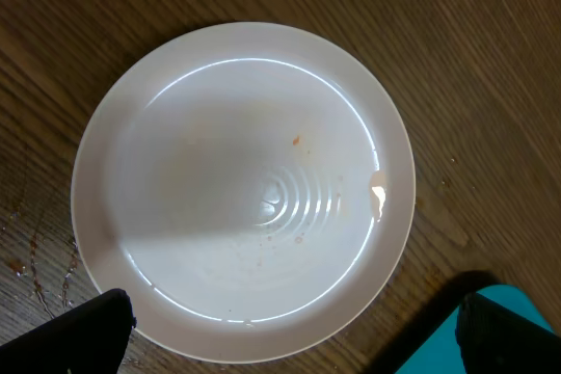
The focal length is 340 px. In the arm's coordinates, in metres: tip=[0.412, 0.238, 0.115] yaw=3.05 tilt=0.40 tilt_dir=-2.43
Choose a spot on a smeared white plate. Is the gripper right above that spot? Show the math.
Smeared white plate: pixel (243, 183)
Where the gripper would land: (239, 212)
Error right in the image ≈ 0.003 m
Error up in the image ≈ 0.017 m
Image right, in the arm's axes = (cos(yaw), sin(yaw)) = (cos(3.05), sin(3.05)) = (-0.996, 0.091)
Image up, in the arm's axes = (-sin(yaw), cos(yaw)) = (-0.091, -0.996)
Move = error right · image right + error up · image up = 0.003 · (-0.996, 0.091) + 0.017 · (-0.091, -0.996) = (-0.005, -0.017) m
Goal = tip + move = (0.412, 0.238) + (-0.005, -0.017) = (0.407, 0.221) m
Length of the move = √((-0.005)² + (-0.017)²) = 0.018 m
Lined up (within 0.02 m)? 0.018 < 0.02, so yes
